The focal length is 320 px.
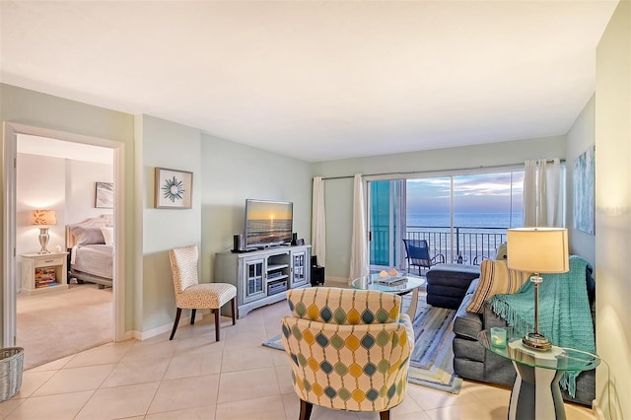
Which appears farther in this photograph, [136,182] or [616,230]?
[136,182]

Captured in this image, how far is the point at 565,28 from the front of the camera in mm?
1860

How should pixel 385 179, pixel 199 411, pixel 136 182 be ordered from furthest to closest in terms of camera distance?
pixel 385 179 > pixel 136 182 > pixel 199 411

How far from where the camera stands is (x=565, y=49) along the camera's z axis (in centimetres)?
210

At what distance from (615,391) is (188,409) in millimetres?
2574

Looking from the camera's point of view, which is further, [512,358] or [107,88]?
[107,88]

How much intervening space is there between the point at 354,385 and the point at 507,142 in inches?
178

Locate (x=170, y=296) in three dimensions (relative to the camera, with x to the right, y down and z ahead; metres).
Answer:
(-1.69, 1.00, 3.73)

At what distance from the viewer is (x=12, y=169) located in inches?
106

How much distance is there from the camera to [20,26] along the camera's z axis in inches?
72.4

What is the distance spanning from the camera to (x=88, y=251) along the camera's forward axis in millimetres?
5918

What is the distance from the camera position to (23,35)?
193 cm

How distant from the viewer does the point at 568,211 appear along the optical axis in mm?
4270

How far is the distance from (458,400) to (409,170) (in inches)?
156

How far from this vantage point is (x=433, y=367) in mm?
2773

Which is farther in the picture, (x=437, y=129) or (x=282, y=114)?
(x=437, y=129)

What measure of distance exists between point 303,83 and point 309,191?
12.9 feet

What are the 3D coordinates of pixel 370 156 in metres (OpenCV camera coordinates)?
(1.02, -1.01, 6.00)

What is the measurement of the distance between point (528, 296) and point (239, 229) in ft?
12.0

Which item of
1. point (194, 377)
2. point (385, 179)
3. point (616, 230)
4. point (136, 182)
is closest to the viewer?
point (616, 230)

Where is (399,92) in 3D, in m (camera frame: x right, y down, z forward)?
(0.75, -1.05, 2.85)

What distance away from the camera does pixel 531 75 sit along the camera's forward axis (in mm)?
2512

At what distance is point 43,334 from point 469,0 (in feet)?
16.1
